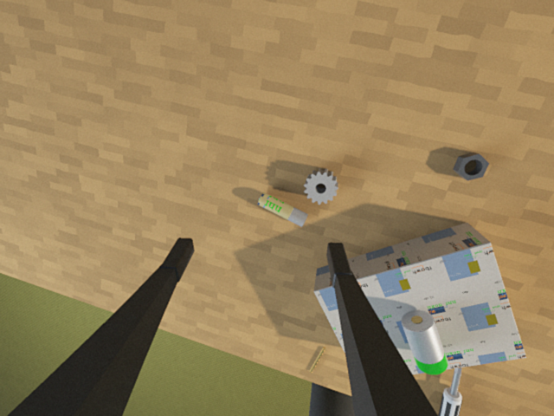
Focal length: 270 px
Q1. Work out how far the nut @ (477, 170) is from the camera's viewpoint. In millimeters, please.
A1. Along the camera's viewing axis, the nut @ (477, 170) is 291 millimeters out.

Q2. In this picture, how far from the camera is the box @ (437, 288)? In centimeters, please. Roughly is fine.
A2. The box @ (437, 288) appears at a camera distance of 30 centimeters.

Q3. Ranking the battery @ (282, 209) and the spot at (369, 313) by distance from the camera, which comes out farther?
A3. Between the spot at (369, 313) and the battery @ (282, 209), the one that lies farther from the camera is the battery @ (282, 209).

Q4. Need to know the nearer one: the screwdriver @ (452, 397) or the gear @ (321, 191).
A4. Out of the screwdriver @ (452, 397) and the gear @ (321, 191), closest to the camera is the gear.

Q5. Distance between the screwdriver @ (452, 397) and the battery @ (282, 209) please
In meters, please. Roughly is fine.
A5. The Euclidean distance from the screwdriver @ (452, 397) to the battery @ (282, 209) measures 0.36 meters.

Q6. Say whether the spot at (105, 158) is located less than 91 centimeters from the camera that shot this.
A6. Yes.

